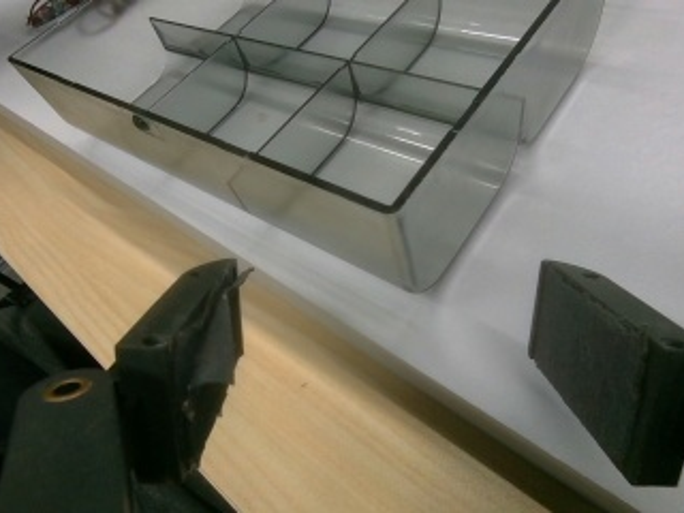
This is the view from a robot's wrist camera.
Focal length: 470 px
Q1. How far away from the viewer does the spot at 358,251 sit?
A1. 11.8 cm

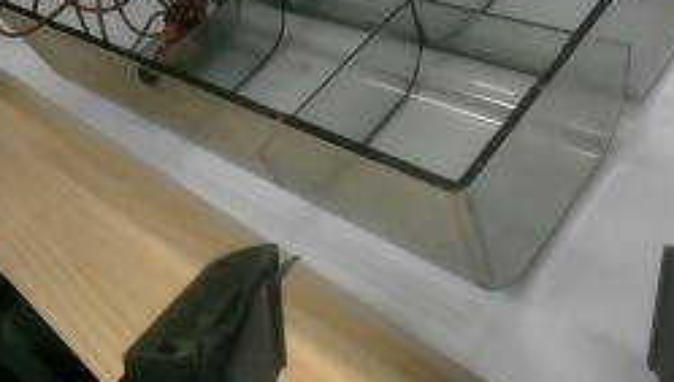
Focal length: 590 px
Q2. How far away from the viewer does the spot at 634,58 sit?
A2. 12.9 cm

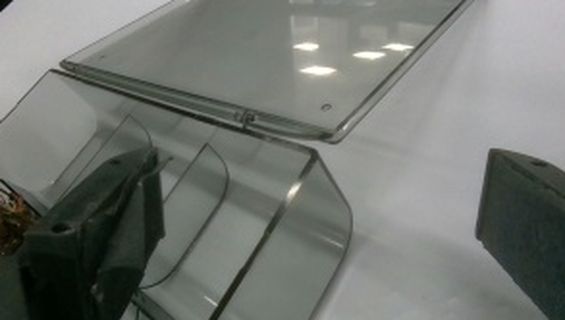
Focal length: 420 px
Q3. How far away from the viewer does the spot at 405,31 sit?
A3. 18.3 cm

